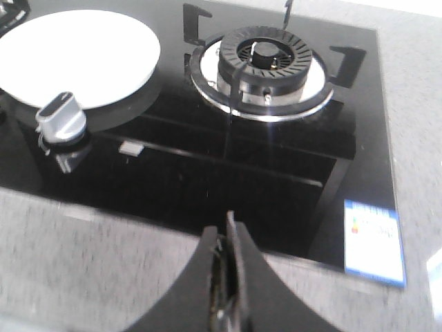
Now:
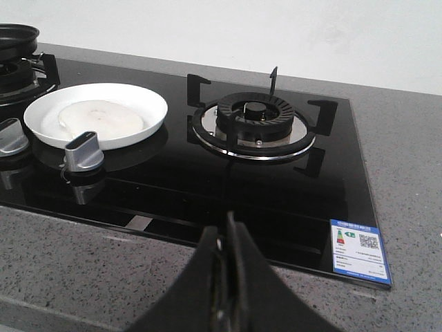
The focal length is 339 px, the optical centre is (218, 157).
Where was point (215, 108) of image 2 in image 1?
[217, 46]
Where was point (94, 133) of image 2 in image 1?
[71, 94]
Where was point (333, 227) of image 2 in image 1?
[348, 210]
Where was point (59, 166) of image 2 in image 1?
[35, 129]
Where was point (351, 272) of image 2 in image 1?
[363, 270]
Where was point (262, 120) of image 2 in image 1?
[273, 67]
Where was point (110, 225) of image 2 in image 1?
[97, 209]
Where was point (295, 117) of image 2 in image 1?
[312, 62]
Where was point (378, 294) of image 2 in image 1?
[390, 294]
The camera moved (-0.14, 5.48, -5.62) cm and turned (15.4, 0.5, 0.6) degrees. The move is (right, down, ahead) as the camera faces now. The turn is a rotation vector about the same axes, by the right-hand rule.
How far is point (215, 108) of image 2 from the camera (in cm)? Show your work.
In image 1: (217, 46)
Lens distortion: small
With the camera's turn undone = (217, 46) rotated by (-15.4, -0.5, -0.6) degrees = (214, 141)
Shift in y = 141 - 108 = 33 px
Pixels from centre = 141 - 157 = -16 px
Depth = (focal length * move down - pixels from centre * move ahead) / shift = (339 * 5.48 - (-16) * (-5.62)) / 33 = (1857.72 - 89.92) / 33 = 1767.8 / 33 = 53.6 cm
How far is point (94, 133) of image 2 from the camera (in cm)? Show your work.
In image 1: (71, 94)
Lens distortion: small
With the camera's turn undone = (71, 94) rotated by (-15.4, -0.5, -0.6) degrees = (69, 187)
Shift in y = 187 - 133 = 54 px
Pixels from centre = 187 - 157 = 30 px
Depth = (focal length * move down - pixels from centre * move ahead) / shift = (339 * 5.48 - 30 * (-5.62)) / 54 = (1857.72 - (-168.6)) / 54 = 2026.32 / 54 = 37.5 cm
